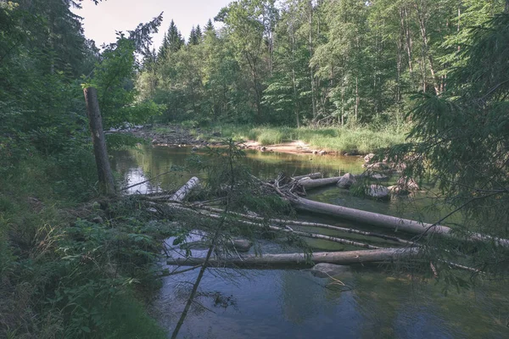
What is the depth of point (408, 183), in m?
3.771
